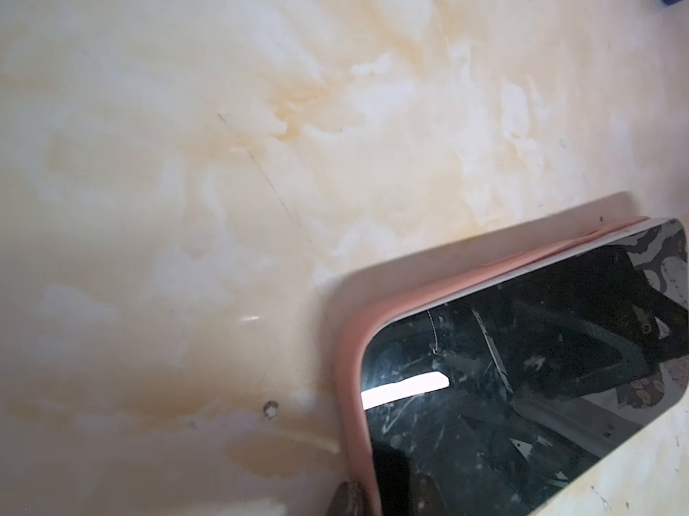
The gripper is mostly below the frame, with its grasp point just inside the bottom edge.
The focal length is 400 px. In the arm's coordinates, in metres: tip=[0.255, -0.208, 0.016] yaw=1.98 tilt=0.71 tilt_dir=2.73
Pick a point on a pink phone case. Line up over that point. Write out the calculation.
Pink phone case: pixel (378, 315)
Where the gripper would land: (379, 508)
Error right in the image ~ -0.001 m
Error up in the image ~ 0.044 m
Image right, in the arm's axes = (cos(yaw), sin(yaw)) = (cos(1.98), sin(1.98)) = (-0.398, 0.917)
Image up, in the arm's axes = (-sin(yaw), cos(yaw)) = (-0.917, -0.398)
Move = error right * image right + error up * image up = -0.001 * (-0.398, 0.917) + 0.044 * (-0.917, -0.398) = (-0.040, -0.018) m
Target = tip + move = (0.255, -0.208) + (-0.040, -0.018) = (0.215, -0.226) m
Length of the move = sqrt((-0.040)**2 + (-0.018)**2) = 0.044 m
Already lined up (within 0.02 m)? 0.044 >= 0.02, so no
